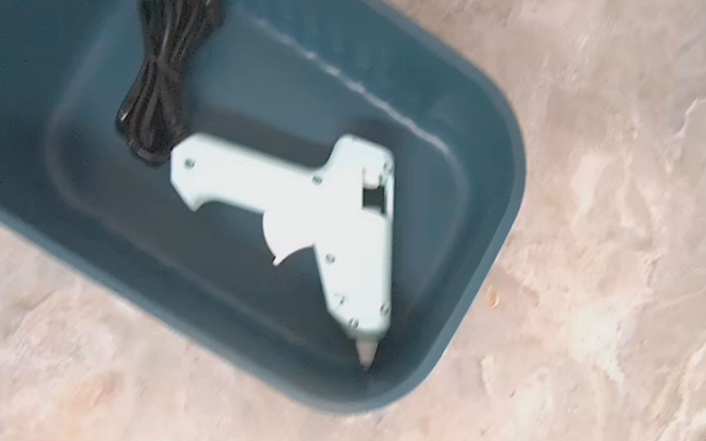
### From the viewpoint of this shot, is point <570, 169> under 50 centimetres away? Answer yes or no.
yes

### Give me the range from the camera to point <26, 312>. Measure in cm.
31 centimetres or so.

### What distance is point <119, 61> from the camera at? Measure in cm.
Estimated at 32 centimetres.

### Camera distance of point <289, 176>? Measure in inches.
Estimated at 11 inches.

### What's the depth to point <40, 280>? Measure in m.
It's 0.31 metres away.

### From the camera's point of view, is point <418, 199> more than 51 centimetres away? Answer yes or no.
no

